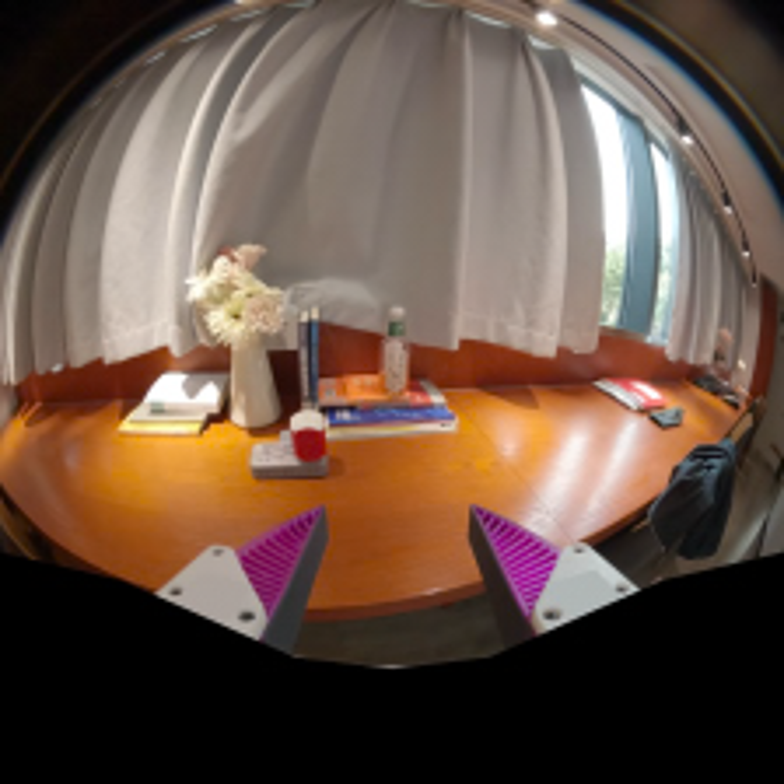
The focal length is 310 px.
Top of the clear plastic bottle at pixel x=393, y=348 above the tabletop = 24 centimeters
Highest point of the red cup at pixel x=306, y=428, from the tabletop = 11 centimeters
